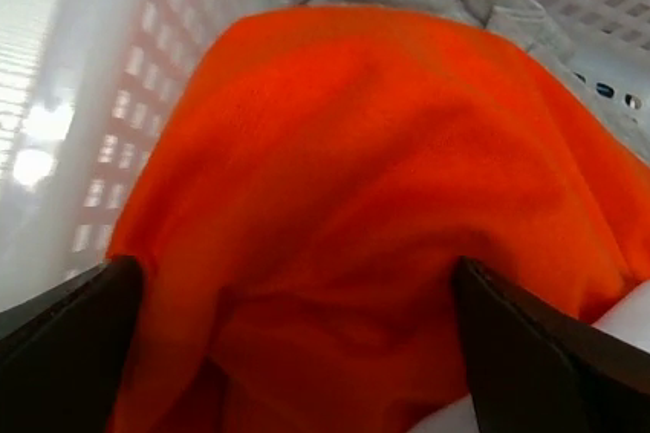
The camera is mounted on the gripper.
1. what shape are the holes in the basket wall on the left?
roughly rectangular
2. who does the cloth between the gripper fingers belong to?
can't tell from a photo
3. Along the approach vector, what's the offset from the TCP to the orange t-shirt at (x=381, y=135)? Answer in a sentence.
The along-axis distance from the fingertips to the orange t-shirt at (x=381, y=135) works out to 1.6 cm.
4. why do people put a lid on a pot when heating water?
It traps the heat so the water boils faster.
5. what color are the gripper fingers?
The gripper fingers are black.
6. Looking down from my wrist, is the orange t-shirt at (x=381, y=135) off to my left? (yes/no)
No
